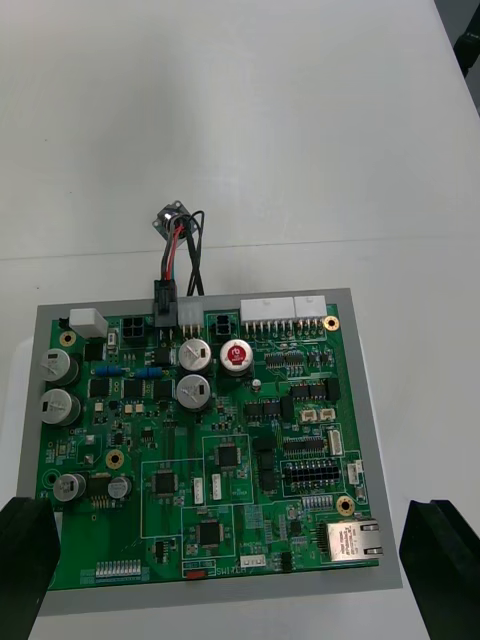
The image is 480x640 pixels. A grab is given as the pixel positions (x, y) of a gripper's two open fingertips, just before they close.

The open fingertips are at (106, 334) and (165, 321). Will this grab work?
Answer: No

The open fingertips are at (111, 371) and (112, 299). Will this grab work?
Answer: No

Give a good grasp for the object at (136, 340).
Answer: [[129, 290], [148, 379]]

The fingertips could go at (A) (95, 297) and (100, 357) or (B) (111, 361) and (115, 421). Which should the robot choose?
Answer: A

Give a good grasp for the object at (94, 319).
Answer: [[93, 305], [93, 350]]

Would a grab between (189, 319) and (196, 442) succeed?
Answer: Yes

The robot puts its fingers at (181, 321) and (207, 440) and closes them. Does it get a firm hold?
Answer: Yes

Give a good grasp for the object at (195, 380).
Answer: [[180, 333], [212, 425]]

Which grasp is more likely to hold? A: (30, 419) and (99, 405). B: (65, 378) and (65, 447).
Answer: A

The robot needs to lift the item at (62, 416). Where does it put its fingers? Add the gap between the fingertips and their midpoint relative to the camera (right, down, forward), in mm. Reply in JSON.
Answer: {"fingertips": [[36, 414], [93, 402]], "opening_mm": 32, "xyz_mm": [-94, 48, 217]}

